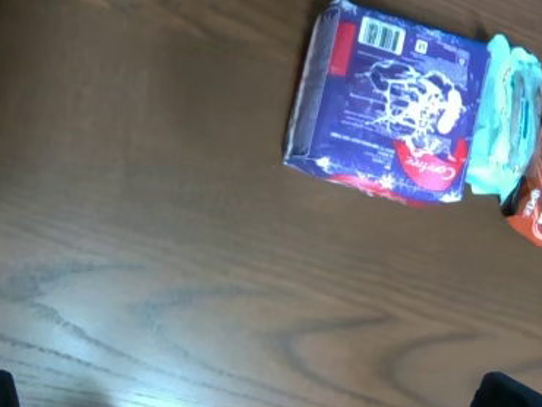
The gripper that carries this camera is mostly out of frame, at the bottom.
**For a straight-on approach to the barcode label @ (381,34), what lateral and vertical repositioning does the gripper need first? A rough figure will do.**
Right 10 cm, then up 5 cm

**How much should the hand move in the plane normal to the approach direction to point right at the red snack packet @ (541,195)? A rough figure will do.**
Right 25 cm, then down 8 cm

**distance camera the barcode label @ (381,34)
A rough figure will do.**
33 cm

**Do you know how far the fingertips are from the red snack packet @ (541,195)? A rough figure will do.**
40 cm

